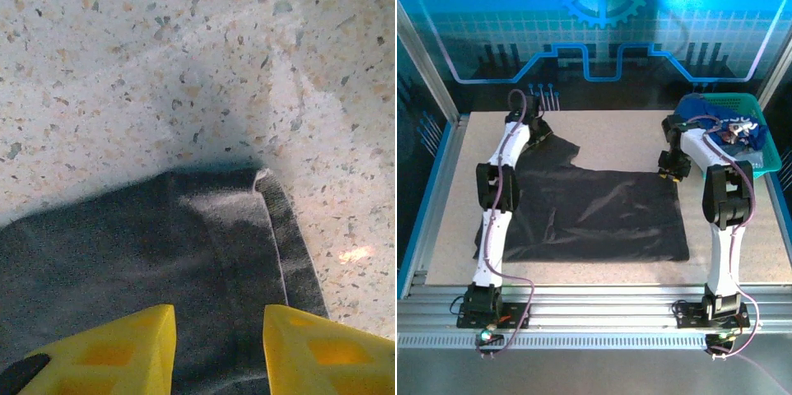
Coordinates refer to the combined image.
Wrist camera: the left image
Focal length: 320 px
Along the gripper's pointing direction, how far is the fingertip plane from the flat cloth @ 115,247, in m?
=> 0.031
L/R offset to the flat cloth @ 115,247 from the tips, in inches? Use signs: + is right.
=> -1.5
